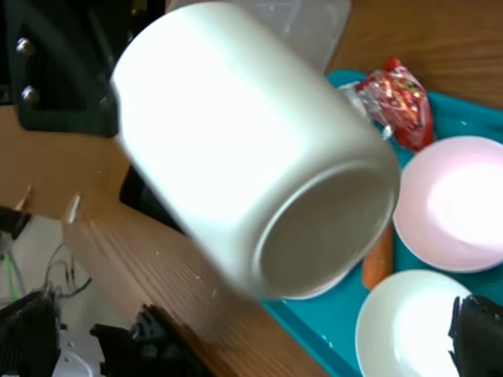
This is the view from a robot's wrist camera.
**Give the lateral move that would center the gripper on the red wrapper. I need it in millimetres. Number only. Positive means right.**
148

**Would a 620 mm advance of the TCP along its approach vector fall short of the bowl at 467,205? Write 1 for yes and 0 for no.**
0

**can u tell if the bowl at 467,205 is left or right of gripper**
right

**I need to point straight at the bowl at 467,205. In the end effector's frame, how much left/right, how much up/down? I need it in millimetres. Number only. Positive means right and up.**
197, -139

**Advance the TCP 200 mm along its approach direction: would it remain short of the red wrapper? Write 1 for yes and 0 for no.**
1

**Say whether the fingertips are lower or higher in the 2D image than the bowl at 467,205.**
lower

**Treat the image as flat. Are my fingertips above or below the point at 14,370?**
above

